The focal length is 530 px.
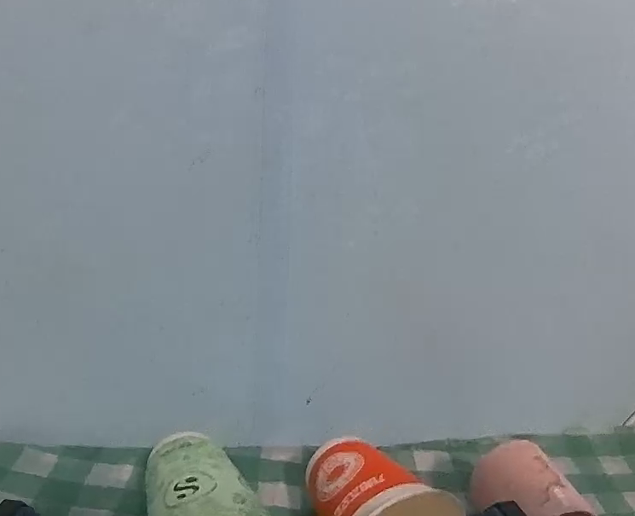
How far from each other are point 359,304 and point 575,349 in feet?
0.76

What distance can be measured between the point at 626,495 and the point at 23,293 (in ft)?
1.86

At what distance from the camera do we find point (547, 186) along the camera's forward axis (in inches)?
16.41

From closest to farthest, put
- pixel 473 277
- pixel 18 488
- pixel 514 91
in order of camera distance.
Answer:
1. pixel 18 488
2. pixel 514 91
3. pixel 473 277

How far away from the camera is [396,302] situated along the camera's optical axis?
16.66 inches

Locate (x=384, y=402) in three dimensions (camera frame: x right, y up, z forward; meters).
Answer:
(0.061, -0.125, 0.446)

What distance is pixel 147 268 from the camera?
38.4cm

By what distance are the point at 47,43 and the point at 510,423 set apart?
523 mm

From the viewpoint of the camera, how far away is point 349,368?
43.2 centimetres

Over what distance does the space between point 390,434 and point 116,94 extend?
0.37 m

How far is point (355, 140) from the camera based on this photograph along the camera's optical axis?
384 millimetres

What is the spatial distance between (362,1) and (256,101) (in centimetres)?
11.1

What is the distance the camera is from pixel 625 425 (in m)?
0.50

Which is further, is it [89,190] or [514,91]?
[514,91]

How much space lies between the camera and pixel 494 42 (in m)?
0.38

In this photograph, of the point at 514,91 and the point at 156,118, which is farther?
the point at 514,91

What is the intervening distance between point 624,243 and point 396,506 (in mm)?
342

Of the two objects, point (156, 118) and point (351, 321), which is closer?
point (156, 118)

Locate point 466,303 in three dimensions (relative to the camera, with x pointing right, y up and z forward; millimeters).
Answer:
(127, -35, 433)

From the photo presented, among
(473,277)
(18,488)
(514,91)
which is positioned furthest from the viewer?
(473,277)

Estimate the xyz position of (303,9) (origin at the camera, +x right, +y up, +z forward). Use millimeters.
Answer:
(-5, 182, 352)

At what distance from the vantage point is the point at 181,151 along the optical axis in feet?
1.20

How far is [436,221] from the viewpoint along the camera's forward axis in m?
0.41
